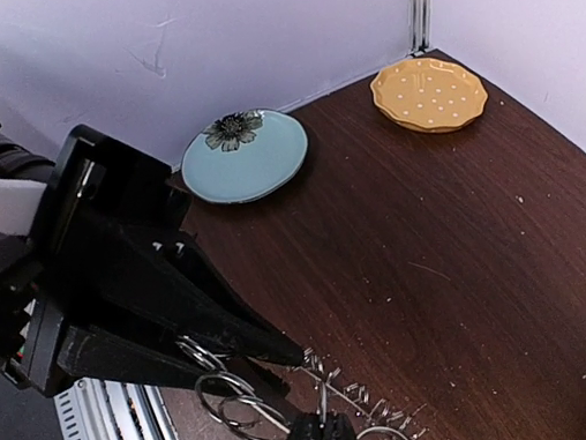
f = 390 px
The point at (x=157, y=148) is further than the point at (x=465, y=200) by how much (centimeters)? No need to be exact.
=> 17
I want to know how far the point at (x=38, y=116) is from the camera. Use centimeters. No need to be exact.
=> 51
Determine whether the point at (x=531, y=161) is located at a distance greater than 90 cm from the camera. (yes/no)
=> No
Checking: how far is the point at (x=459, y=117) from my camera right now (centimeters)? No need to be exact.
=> 56
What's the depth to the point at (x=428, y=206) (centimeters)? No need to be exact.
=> 50
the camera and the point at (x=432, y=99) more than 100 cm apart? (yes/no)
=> No
